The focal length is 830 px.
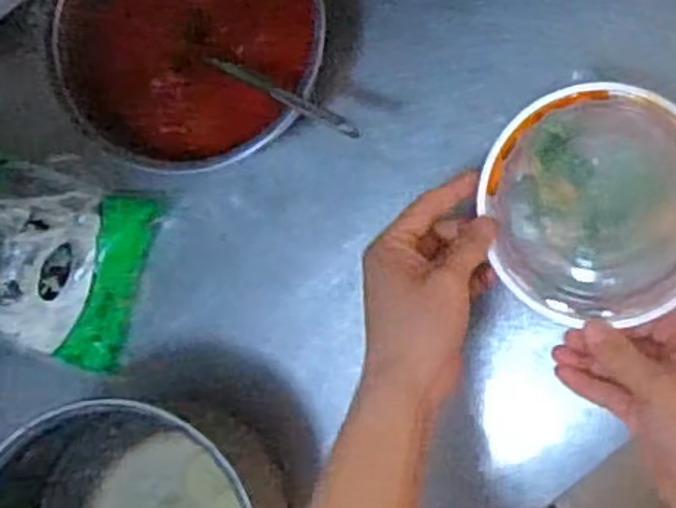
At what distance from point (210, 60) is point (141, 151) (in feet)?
0.288

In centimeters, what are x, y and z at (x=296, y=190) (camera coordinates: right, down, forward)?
(-2.9, -5.2, 67.7)

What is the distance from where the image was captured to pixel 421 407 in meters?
0.483

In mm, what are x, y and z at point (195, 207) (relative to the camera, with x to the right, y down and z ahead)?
(-106, -38, 689)

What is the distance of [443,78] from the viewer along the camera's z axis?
0.646 meters

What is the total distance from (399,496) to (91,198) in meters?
0.364

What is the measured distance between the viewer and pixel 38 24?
64.0cm

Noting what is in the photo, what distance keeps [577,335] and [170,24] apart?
1.259 feet

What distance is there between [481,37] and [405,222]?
0.196 m

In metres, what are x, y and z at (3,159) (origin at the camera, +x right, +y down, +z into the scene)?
(-0.245, -0.075, 0.695)

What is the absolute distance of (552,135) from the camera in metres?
0.519

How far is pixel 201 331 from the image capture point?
0.688m

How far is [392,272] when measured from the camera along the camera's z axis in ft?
1.637

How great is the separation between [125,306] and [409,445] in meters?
0.300

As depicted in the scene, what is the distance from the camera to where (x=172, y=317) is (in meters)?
0.692

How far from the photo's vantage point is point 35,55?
2.123 feet

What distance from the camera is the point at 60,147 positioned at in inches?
27.82
